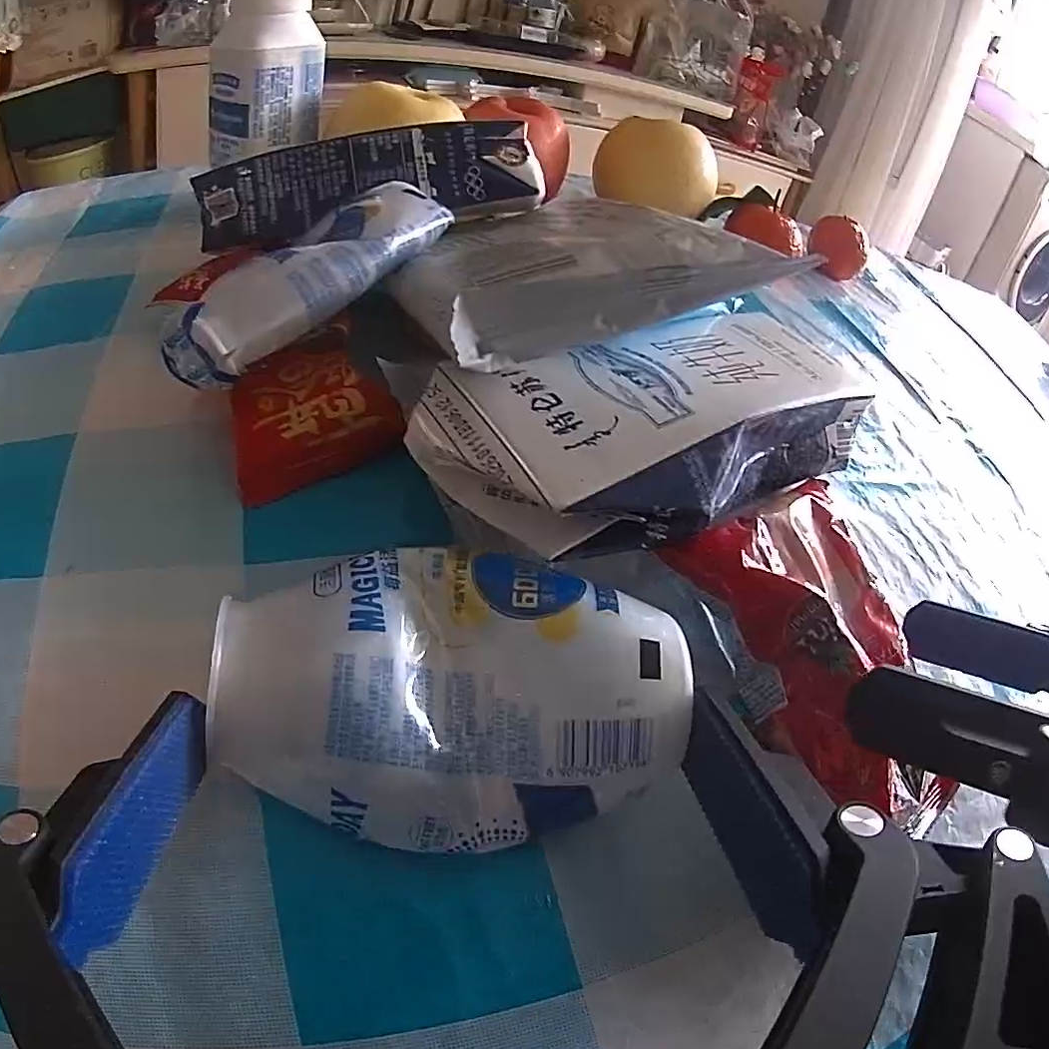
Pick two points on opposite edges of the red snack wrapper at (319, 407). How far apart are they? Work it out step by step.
Actual size ≈ 4.4 cm
Edges: (235, 451), (377, 378)
Size in the image = sqrt((377 - 235)^2 + (451 - 378)^2) = 160 px
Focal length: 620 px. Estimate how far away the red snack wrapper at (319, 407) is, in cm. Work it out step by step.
Distance from the camera = focal length * actual size / size in the image = 620 * 4.4 / 160 = 17.1 cm
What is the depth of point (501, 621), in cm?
11.1
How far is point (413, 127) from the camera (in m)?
0.19
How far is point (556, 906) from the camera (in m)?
0.11
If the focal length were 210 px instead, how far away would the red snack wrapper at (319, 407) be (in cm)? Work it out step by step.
Distance from the camera = focal length * actual size / size in the image = 210 * 4.4 / 160 = 5.8 cm
